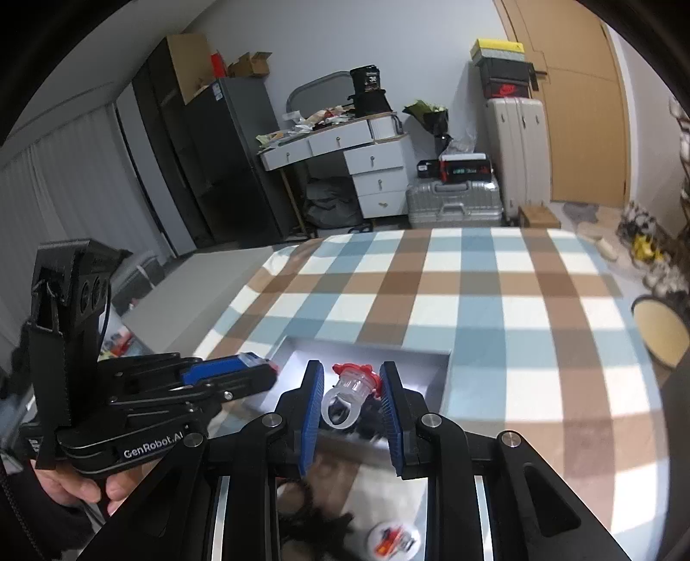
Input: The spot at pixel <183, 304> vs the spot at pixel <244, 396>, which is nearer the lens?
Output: spot at pixel <244, 396>
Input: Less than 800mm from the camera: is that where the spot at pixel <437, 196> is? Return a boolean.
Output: False
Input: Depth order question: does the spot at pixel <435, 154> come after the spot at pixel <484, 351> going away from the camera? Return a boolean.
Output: True
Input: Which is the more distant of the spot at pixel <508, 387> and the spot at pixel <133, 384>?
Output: spot at pixel <508, 387>
